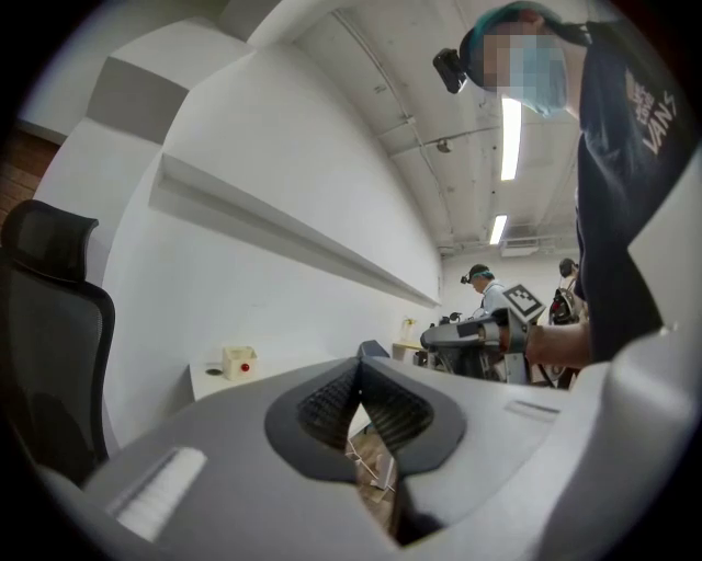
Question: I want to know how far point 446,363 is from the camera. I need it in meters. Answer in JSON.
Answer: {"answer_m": 0.22}

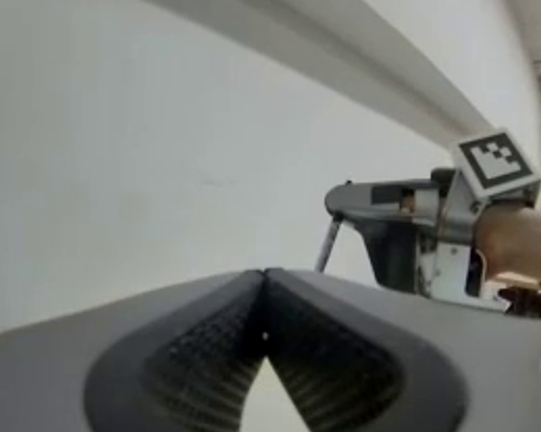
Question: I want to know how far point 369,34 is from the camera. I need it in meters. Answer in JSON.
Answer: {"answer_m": 0.72}

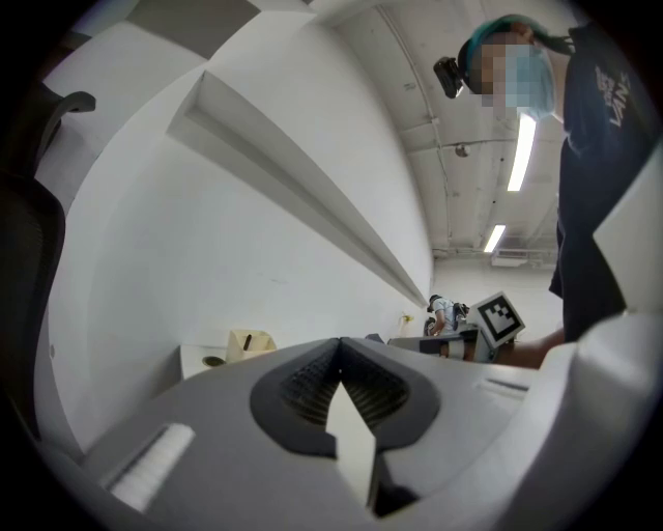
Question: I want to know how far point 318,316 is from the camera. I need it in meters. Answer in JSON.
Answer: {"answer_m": 0.80}

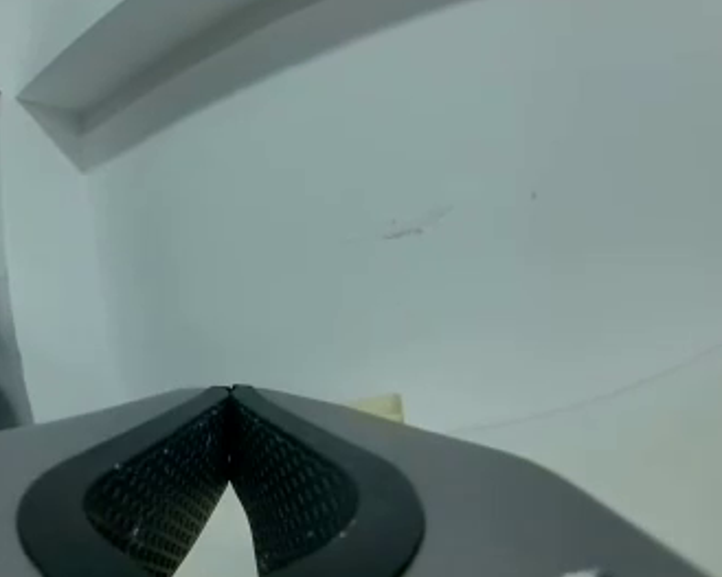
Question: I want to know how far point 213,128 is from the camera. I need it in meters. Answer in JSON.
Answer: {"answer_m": 0.47}

